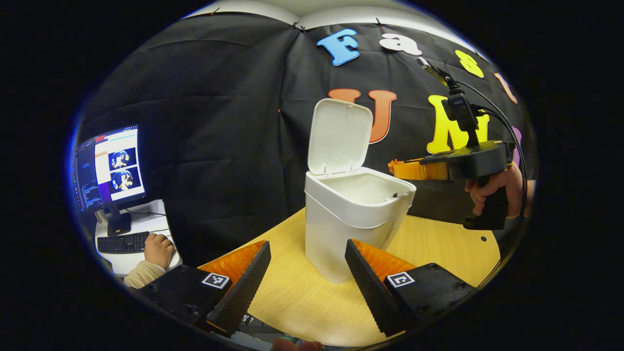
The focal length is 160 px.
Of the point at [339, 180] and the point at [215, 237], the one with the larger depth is the point at [215, 237].
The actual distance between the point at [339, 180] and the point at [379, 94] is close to 50.7 cm.
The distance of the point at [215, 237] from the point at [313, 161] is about 80.4 cm.
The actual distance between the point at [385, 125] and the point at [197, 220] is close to 105.3 cm.
